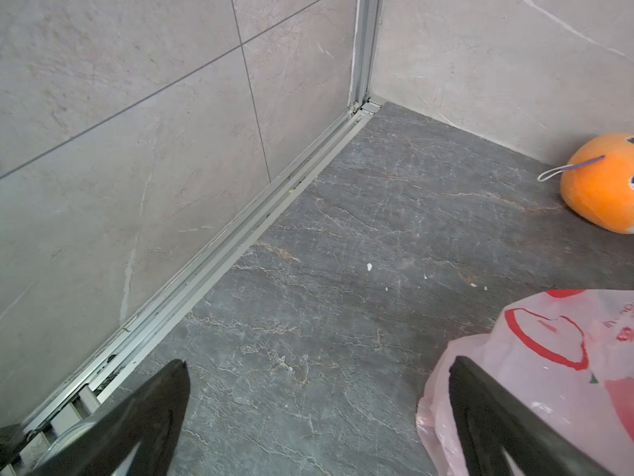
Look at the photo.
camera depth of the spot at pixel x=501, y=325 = 23.6 cm
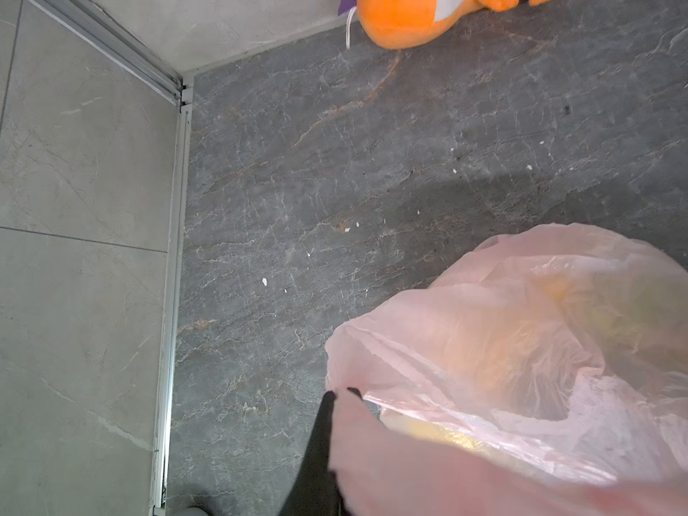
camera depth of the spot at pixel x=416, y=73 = 34.6 cm
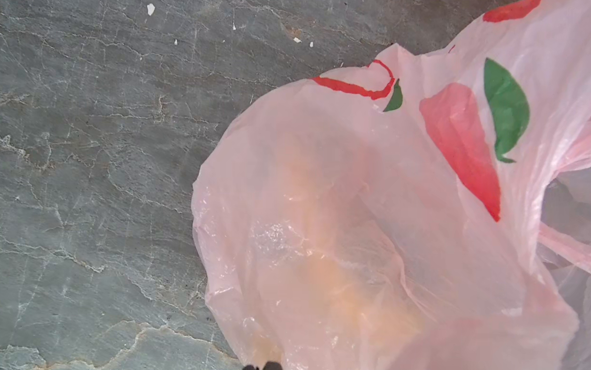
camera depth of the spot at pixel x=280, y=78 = 29.7 cm
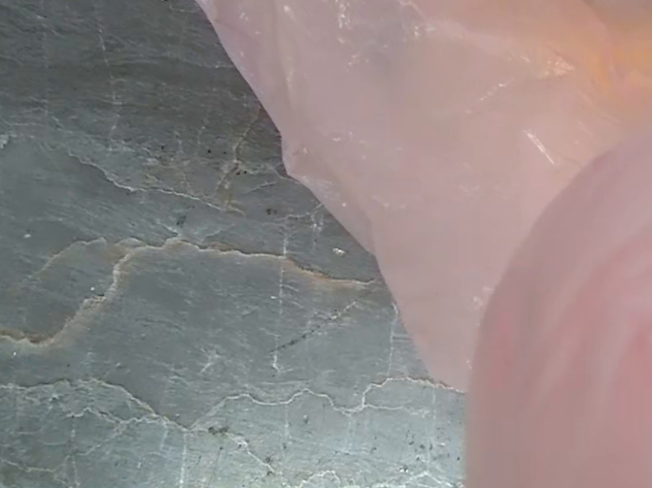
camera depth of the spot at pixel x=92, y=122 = 25.3 cm
